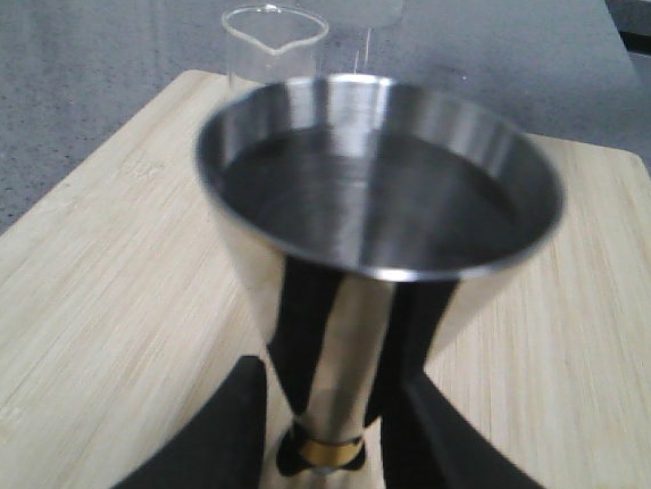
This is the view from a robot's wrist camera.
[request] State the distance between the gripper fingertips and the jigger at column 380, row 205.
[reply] 0.044 m
